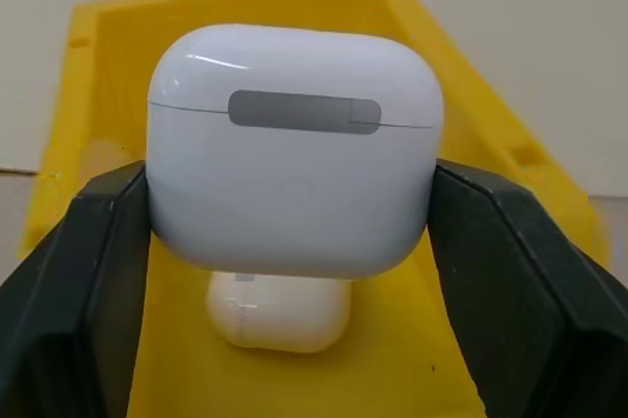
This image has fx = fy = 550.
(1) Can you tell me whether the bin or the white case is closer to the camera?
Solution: the white case
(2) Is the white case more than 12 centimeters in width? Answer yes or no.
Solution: no
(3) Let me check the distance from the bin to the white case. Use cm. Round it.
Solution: approx. 11 centimeters
